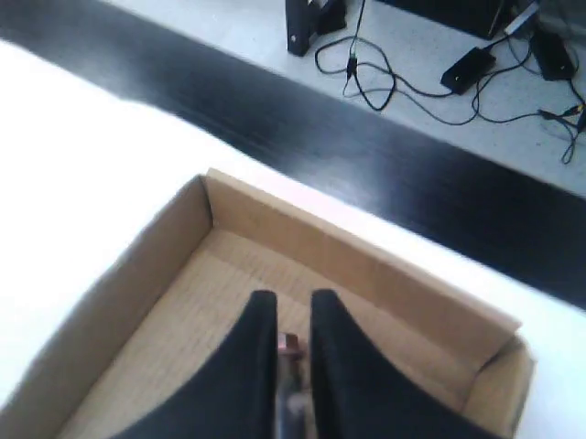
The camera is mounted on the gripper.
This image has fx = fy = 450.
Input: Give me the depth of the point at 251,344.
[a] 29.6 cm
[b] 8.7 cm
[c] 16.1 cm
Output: [b] 8.7 cm
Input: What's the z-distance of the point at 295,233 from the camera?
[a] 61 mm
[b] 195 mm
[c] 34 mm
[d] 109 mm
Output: [b] 195 mm
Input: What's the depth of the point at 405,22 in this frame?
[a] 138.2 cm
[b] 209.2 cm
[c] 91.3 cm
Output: [a] 138.2 cm
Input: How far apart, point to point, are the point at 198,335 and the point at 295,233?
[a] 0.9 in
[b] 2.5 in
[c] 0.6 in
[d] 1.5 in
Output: [b] 2.5 in
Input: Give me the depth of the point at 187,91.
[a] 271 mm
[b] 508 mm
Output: [a] 271 mm
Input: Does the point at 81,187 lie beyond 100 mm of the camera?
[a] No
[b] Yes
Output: [b] Yes
